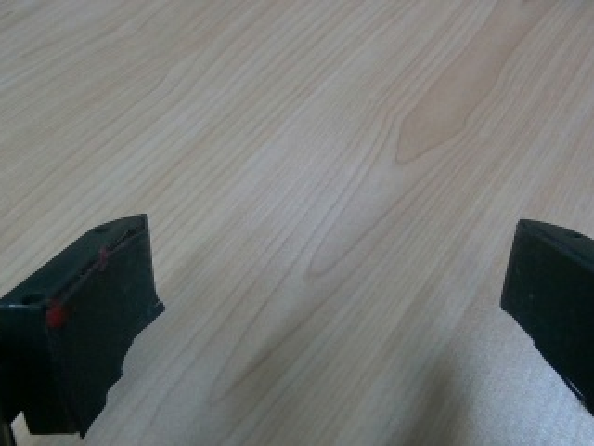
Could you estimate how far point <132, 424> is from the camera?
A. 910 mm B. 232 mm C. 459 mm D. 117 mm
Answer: D.
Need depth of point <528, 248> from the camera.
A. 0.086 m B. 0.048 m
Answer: A.
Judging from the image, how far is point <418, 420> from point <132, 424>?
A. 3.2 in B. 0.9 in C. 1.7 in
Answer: A.
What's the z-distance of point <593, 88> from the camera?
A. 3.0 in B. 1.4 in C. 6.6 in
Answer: C.
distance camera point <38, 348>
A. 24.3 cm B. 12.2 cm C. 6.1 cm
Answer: C.
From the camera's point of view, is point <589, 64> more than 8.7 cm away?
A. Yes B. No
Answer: A.
